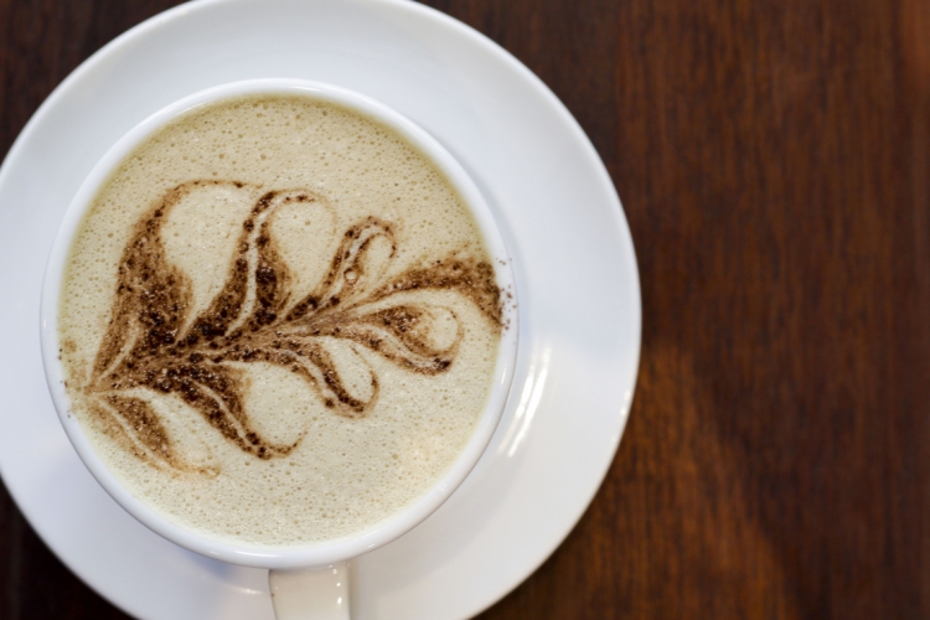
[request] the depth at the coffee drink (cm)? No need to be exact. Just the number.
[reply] 18
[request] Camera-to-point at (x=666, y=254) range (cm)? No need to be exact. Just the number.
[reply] 23
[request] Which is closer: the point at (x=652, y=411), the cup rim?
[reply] cup rim
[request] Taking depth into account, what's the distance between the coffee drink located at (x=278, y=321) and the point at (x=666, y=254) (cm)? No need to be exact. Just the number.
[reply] 10
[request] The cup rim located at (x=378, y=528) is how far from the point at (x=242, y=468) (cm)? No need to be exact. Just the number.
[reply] 3
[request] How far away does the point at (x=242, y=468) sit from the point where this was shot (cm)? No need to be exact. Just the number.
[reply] 18
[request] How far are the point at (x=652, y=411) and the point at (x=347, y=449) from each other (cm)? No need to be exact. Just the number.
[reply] 8
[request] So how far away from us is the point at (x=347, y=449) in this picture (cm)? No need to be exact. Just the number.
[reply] 18
